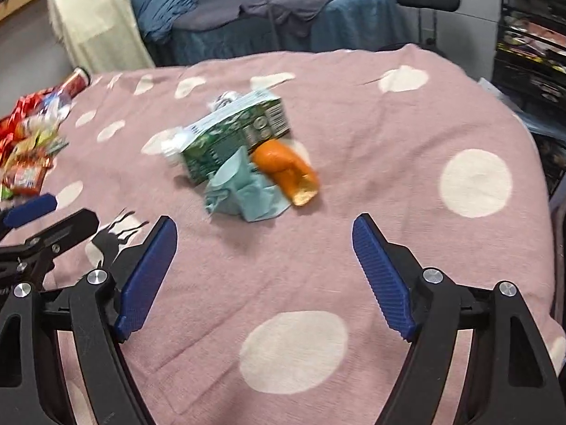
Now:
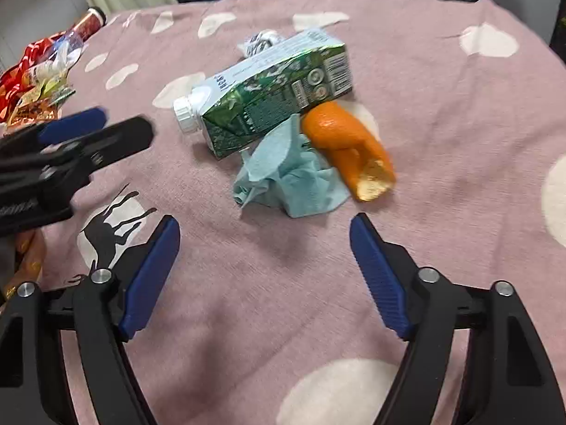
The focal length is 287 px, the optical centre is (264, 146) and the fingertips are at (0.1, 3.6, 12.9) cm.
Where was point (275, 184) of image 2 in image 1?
[232, 193]
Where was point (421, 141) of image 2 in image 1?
[341, 161]
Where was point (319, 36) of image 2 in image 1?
[263, 93]
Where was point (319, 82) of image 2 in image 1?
[264, 126]
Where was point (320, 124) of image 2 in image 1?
[264, 154]
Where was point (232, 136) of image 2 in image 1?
[203, 167]
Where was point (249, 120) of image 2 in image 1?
[215, 155]
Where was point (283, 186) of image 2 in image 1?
[238, 196]
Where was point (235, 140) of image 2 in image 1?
[206, 170]
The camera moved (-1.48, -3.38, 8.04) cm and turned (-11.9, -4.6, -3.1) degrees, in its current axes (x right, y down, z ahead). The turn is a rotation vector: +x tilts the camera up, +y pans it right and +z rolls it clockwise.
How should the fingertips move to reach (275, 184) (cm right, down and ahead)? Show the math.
Same point in image 1: (232, 193)
Lens distortion: small
Corrected for the turn = (232, 193) rotated by (11.9, 4.6, 3.1) degrees = (255, 132)
Shift in y = 132 - 184 = -52 px
Pixels from centre = 132 - 146 = -14 px
Depth = (focal length × move down - pixels from centre × move ahead) / shift = (287 × (-3.38) - (-14) × 8.04) / (-52) = (-970.06 - (-112.56)) / (-52) = -857.5 / (-52) = 16.5 cm
Right of the camera = (x - centre x) × depth / focal length = (275 - 264) × 16.5 / 287 = 0.6 cm
Down from the camera = (y - centre y) × depth / focal length = (184 - 146) × 16.5 / 287 = 2.2 cm
From the fingertips = (right, down, depth) - fingertips = (0.6, 2.2, 16.5) - (0.1, 3.6, 12.9) = (0.5, -1.4, 3.6) cm
If I closed now, would that point be between the fingertips? no
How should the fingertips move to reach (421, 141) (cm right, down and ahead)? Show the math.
Same point in image 1: (341, 161)
Lens distortion: too large to triangulate
Depth by eye ≈ 18.2 cm
Right of the camera ≈ 11.1 cm
Down from the camera ≈ -0.3 cm
From the fingertips = (right, down, depth) - fingertips = (11.1, -0.3, 18.2) - (0.1, 3.6, 12.9) = (11.0, -3.9, 5.3) cm
If I closed now, would that point be between the fingertips? no
